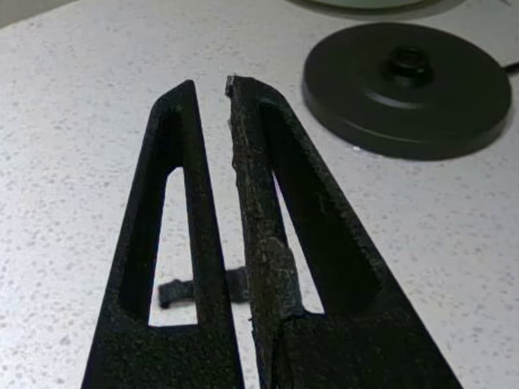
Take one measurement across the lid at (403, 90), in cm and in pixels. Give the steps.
True size ~ 13.7 cm
Endpoints: (303, 76), (510, 105)
Size in pixels = sqrt((510 - 303)**2 + (105 - 76)**2) = 209 px
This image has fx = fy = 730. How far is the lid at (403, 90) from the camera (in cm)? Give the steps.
Depth = focal length * true size / size in pixels = 730 * 13.7 / 209 = 47.9 cm
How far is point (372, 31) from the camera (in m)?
0.549
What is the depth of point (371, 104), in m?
0.483
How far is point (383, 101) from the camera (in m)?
0.485
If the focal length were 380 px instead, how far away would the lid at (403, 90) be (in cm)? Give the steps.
Depth = focal length * true size / size in pixels = 380 * 13.7 / 209 = 24.9 cm
